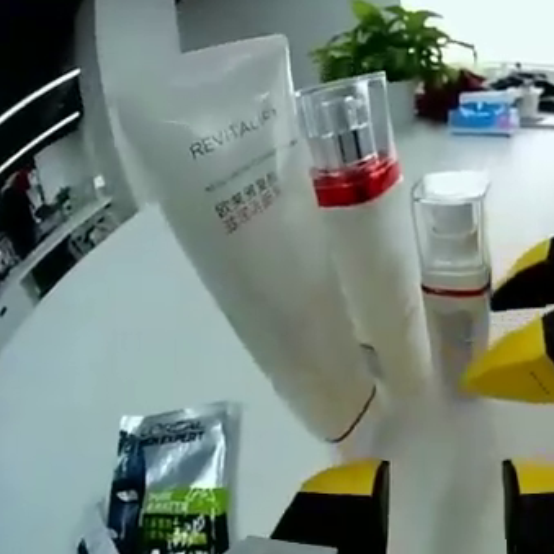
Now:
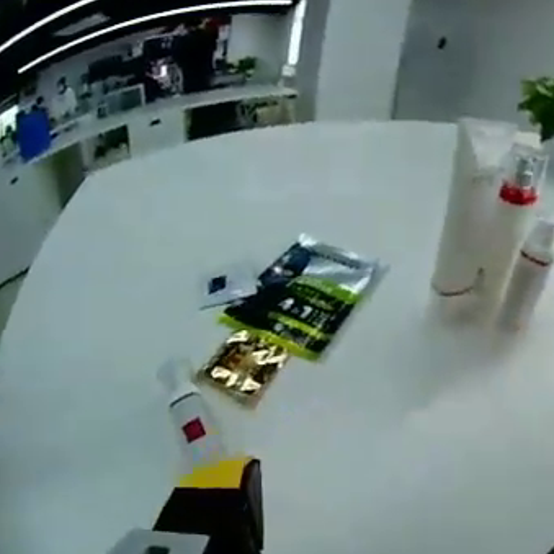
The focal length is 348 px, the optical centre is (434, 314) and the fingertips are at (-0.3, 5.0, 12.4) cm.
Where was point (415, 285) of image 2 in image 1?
[283, 440]
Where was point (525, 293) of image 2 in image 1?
[467, 351]
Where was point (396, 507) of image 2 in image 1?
out of view
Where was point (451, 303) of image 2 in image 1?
[358, 435]
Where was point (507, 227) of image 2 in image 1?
[366, 253]
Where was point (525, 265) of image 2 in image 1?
[441, 307]
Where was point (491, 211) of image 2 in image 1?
[313, 243]
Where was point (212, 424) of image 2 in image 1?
out of view
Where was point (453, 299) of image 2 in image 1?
[358, 430]
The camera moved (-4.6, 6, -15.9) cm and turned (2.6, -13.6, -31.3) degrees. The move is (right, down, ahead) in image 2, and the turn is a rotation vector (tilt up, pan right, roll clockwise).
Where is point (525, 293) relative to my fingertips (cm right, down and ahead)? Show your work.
Same point in image 1: (467, 351)
Lens distortion: small
Corrected for the turn = (467, 351) rotated by (-2.6, 13.6, 31.3) degrees = (520, 404)
Disparity in y = 404 - 293 = 111 px
Pixels from centre = 404 - 314 = 90 px
Depth = (focal length * move down - pixels from centre * move ahead) / disparity = (348 * 6 - 90 * (-15.9)) / 111 = (2088 - (-1431)) / 111 = 3519 / 111 = 31.7 cm
Right of the camera: about 8.5 cm
Down from the camera: about -2.0 cm
Offset = (right, down, depth) - fingertips = (8.5, -2.0, 31.7) - (-0.3, 5.0, 12.4) = (8.8, -7.0, 19.3) cm
Between the fingers? no
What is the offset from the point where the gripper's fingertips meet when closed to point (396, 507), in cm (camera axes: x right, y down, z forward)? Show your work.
Same point in image 1: out of view, so can't triangulate
Depth by eye: about 19.2 cm
Right of the camera: about -2.4 cm
Down from the camera: about 12.0 cm
Offset = (right, down, depth) - fingertips = (-2.4, 12.0, 19.2) - (-0.3, 5.0, 12.4) = (-2.1, 7.0, 6.8) cm
Between the fingers? no
